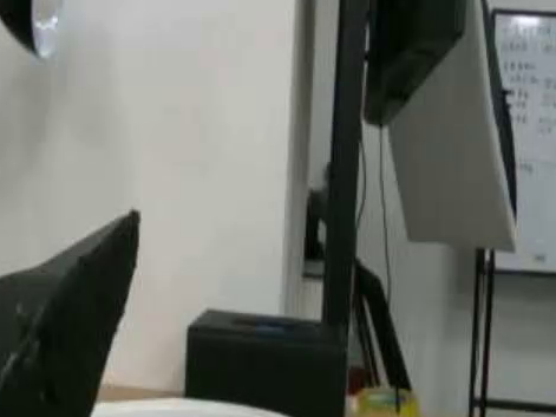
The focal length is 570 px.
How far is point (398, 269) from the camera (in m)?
3.025
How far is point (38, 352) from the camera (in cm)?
8.8
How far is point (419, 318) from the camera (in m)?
3.032
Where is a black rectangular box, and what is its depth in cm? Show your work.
Position in the image: (275, 363)
Endpoints: (186, 361), (346, 382)
Size in the image = √((346 − 186)² + (382 − 361)²) = 161 px
True size ≈ 20.0 cm
Depth = focal length × true size / size in the image = 570 × 20.0 / 161 = 70.8 cm
